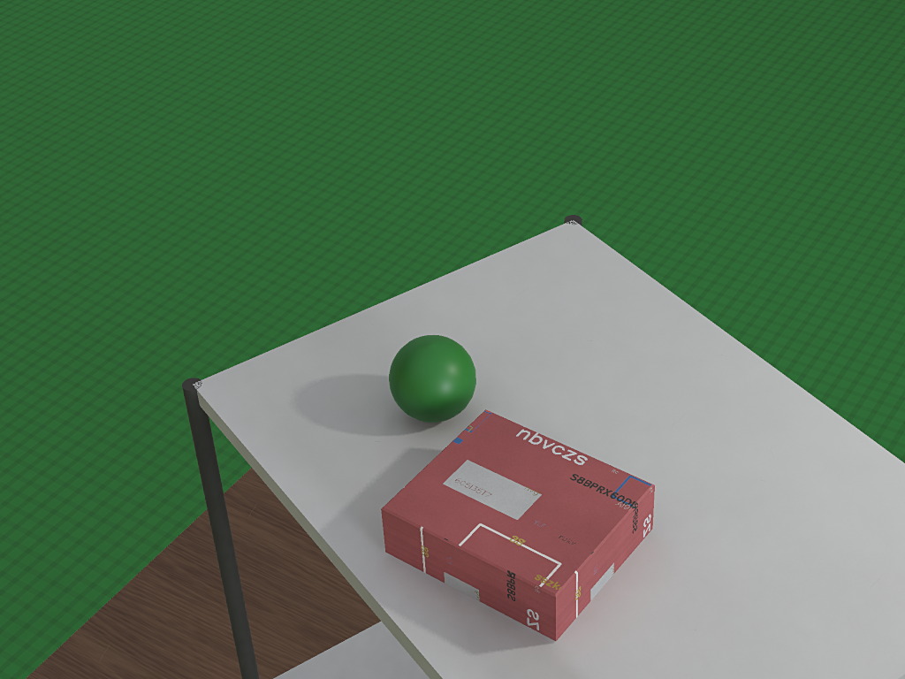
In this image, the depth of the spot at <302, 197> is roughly 309.3 cm.
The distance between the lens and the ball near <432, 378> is 67.3 cm.
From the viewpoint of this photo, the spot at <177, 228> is 302.6 cm away.
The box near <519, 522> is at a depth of 60.9 cm.
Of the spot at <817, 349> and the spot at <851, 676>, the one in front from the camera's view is the spot at <851, 676>.
